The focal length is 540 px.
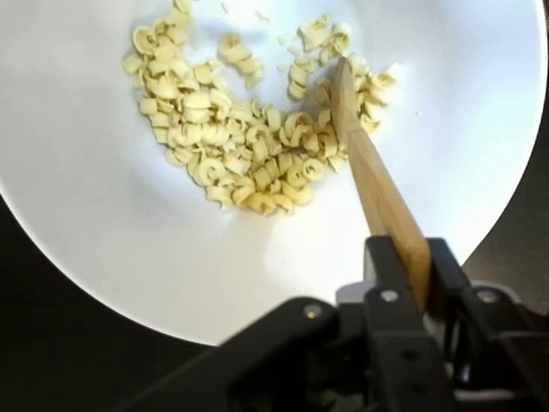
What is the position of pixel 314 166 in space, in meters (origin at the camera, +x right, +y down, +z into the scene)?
(0.030, -0.029, 0.396)

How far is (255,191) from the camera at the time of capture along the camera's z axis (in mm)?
396

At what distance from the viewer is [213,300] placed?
0.348 metres

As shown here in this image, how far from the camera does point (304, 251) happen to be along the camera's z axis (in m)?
0.379

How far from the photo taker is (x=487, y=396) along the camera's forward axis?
0.310 feet

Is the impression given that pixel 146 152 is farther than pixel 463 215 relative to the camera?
Yes

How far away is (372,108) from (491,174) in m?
0.097

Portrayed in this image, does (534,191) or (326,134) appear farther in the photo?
(534,191)

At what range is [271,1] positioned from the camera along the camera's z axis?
36.1 cm

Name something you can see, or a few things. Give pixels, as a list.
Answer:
- white bowl (57, 159)
- pale wooden spoon (380, 182)

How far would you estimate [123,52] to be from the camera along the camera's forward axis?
1.156 feet

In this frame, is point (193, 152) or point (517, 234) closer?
point (193, 152)

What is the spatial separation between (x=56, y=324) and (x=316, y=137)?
28.2 centimetres

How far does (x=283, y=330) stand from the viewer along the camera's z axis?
0.113m

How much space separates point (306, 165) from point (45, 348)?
0.953ft

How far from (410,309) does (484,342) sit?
0.70 inches

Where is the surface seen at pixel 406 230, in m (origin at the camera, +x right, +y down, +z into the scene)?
(0.040, 0.007, 0.163)

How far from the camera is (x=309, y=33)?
0.367 meters
